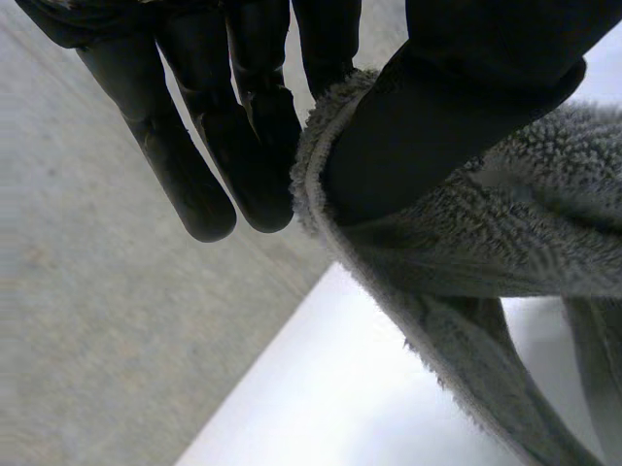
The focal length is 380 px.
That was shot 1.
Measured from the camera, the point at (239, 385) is 27.5 inches away.
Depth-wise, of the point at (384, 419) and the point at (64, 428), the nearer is the point at (384, 419).
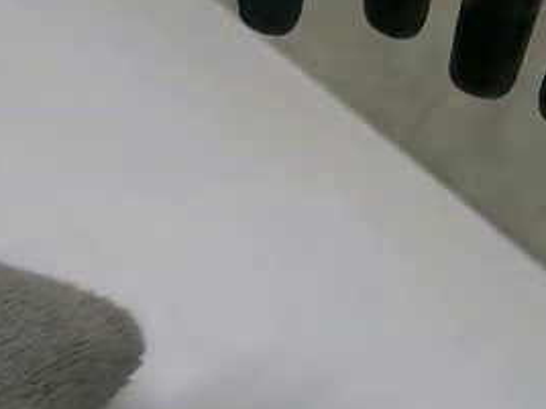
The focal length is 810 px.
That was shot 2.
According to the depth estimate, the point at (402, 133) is 29.6 inches from the camera.
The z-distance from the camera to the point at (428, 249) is 24.9 inches.
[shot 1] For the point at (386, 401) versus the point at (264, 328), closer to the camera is the point at (386, 401).
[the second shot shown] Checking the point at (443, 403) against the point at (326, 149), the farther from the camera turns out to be the point at (326, 149).
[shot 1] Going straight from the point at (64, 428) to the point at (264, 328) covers 14.1 inches.
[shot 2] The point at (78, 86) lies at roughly 23.1 inches from the camera.
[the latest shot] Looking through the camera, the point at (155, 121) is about 23.6 inches away.
